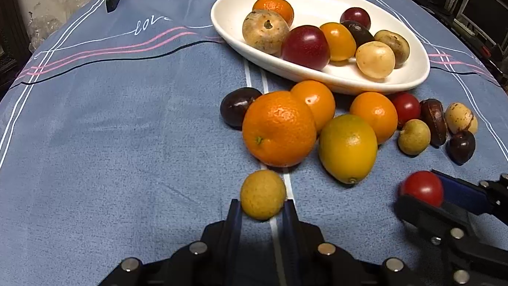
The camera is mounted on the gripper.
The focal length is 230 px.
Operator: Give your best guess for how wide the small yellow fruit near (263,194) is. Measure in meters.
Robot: About 0.024 m across.
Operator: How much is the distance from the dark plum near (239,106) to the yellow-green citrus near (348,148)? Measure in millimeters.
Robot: Approximately 73 mm.
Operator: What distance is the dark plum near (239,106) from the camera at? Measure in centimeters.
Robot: Maybe 14.6 cm.
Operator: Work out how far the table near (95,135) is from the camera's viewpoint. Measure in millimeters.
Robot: The depth is 147 mm.
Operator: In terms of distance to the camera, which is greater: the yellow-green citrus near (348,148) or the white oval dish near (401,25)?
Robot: The white oval dish is deeper.
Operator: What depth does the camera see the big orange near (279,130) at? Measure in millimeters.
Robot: 118 mm from the camera.
